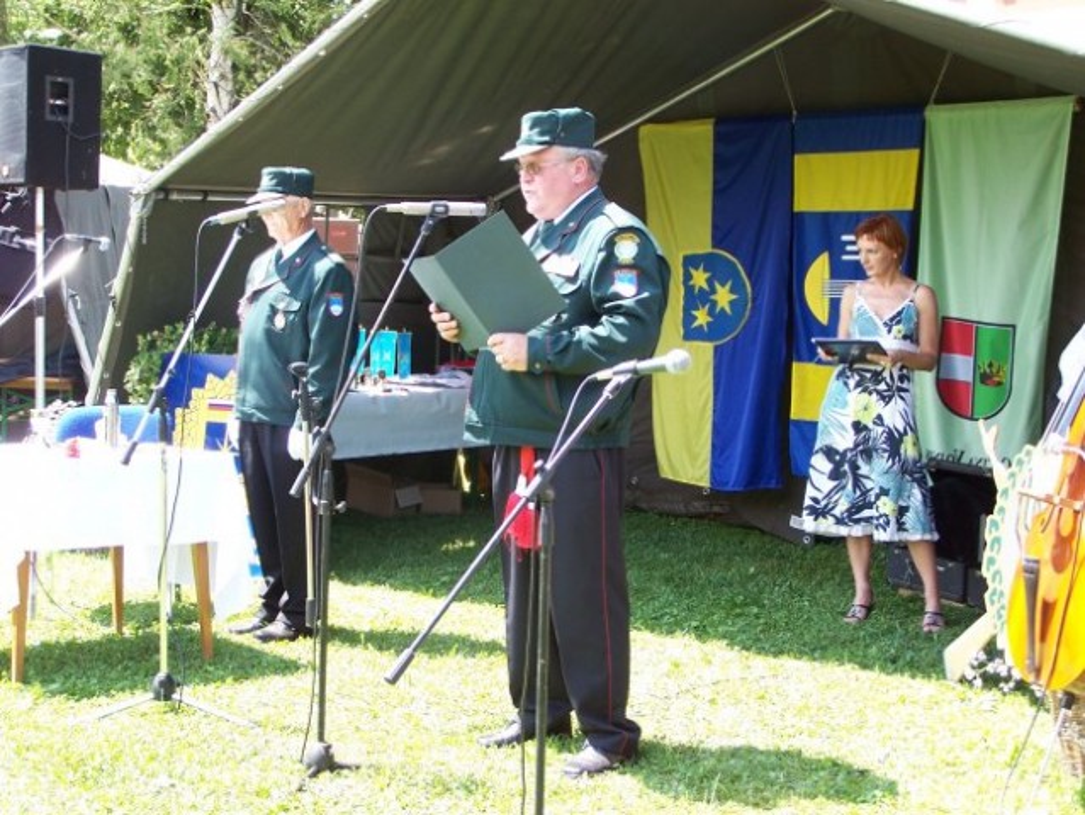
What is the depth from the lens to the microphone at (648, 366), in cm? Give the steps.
Edge pixels: (596, 380), (690, 355)
Physical size across the line of sight: about 18.6 cm
Size in pixels = sqrt((690 - 596)^2 + (380 - 355)^2) = 97 px
Focal length: about 1470 px
Depth = focal length * physical size / size in pixels = 1470 * 18.6 / 97 = 281.9 cm
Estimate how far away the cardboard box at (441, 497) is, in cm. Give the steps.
Edge pixels: (420, 499), (462, 499)
Physical size across the line of sight: about 24.9 cm
Size in pixels = 462 - 420 = 42 px
Depth = focal length * physical size / size in pixels = 1470 * 24.9 / 42 = 871.5 cm
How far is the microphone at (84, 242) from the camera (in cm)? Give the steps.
Edge pixels: (63, 233), (111, 246)
Physical size across the line of sight: about 22.7 cm
Size in pixels = sqrt((111 - 63)^2 + (246 - 233)^2) = 50 px
Depth = focal length * physical size / size in pixels = 1470 * 22.7 / 50 = 667.4 cm
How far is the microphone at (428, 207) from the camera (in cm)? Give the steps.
Edge pixels: (384, 207), (487, 209)
Physical size across the line of sight: about 26.4 cm
Size in pixels = sqrt((487 - 384)^2 + (209 - 207)^2) = 103 px
Depth = focal length * physical size / size in pixels = 1470 * 26.4 / 103 = 376.8 cm
